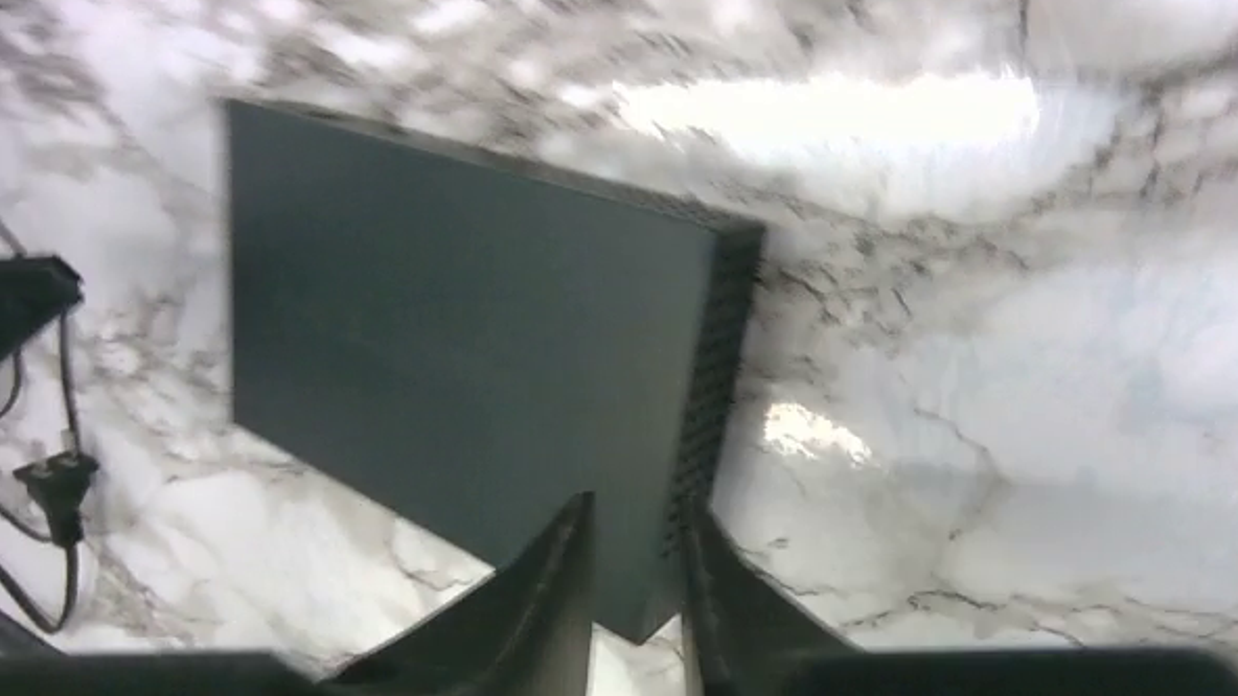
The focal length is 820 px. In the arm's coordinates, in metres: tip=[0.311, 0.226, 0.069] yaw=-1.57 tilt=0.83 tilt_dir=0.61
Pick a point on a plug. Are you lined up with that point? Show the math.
Plug: at (57, 481)
Going straight down, the gripper lands at: (757, 451)
Error right in the picture ≈ -0.333 m
Error up in the picture ≈ -0.057 m
Picture right, in the arm's axes = (cos(yaw), sin(yaw)) = (cos(-1.57), sin(-1.57)) = (0.001, -1.000)
Picture up, in the arm's axes = (-sin(yaw), cos(yaw)) = (1.000, 0.001)
Move = error right * picture right + error up * picture up = -0.333 * (0.001, -1.000) + (-0.057) * (1.000, 0.001) = (-0.057, 0.333) m
Target = tip + move = (0.311, 0.226) + (-0.057, 0.333) = (0.254, 0.559) m
Length of the move = sqrt((-0.057)^2 + 0.333^2) = 0.338 m
Lined up (within 0.02 m)? 0.338 >= 0.02, so no
